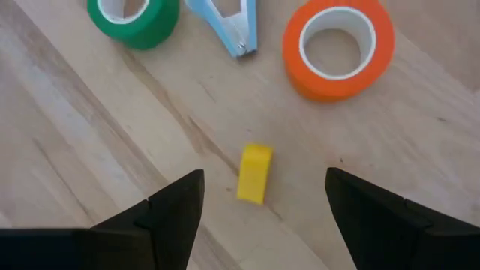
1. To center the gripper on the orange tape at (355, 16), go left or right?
right
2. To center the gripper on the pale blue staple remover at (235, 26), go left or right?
left
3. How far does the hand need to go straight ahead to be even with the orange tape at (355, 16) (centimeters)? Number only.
5.9
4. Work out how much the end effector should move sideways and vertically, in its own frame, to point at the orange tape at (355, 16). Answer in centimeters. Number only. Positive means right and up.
(5.5, 7.2)
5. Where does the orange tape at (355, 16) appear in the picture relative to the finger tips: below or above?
Above
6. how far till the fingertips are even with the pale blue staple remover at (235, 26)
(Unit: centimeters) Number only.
7.8
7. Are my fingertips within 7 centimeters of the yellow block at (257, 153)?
Yes
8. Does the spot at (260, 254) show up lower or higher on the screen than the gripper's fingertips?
Lower
